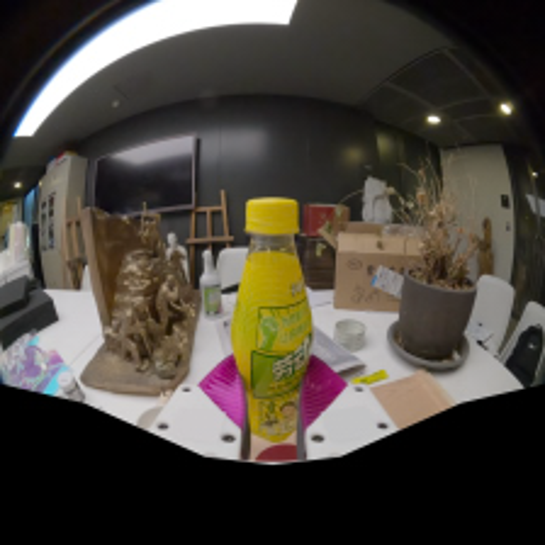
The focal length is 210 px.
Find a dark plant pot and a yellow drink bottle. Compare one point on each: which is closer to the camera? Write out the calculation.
Dark plant pot: at (434, 319), depth ≈ 35.7 cm
Yellow drink bottle: at (271, 327), depth ≈ 10.2 cm
Compare the depths: 10.2 < 35.7
Answer: yellow drink bottle
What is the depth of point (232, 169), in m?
2.131
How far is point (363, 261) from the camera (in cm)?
68.4
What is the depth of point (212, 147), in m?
2.036
